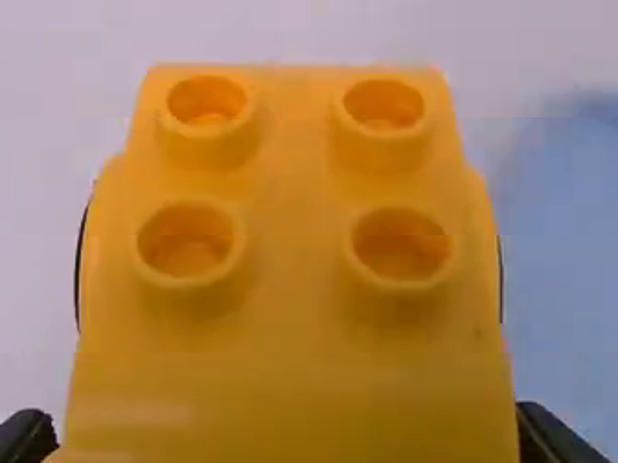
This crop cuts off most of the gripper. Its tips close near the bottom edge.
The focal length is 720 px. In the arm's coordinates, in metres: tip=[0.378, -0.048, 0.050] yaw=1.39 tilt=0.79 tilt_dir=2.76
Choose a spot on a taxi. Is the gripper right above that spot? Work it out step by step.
Taxi: pixel (289, 344)
Going straight down, the gripper lands at: (286, 449)
Offset right in the image ~ -0.006 m
Offset up in the image ~ 0.010 m
Image right, in the arm's axes = (cos(yaw), sin(yaw)) = (cos(1.39), sin(1.39)) = (0.180, 0.984)
Image up, in the arm's axes = (-sin(yaw), cos(yaw)) = (-0.984, 0.180)
Move = offset right * image right + offset up * image up = -0.006 * (0.180, 0.984) + 0.010 * (-0.984, 0.180) = (-0.011, -0.004) m
Target = tip + move = (0.378, -0.048) + (-0.011, -0.004) = (0.367, -0.052) m
Length of the move = sqrt((-0.011)**2 + (-0.004)**2) = 0.012 m
Lined up (within 0.02 m)? 0.012 < 0.02, so yes
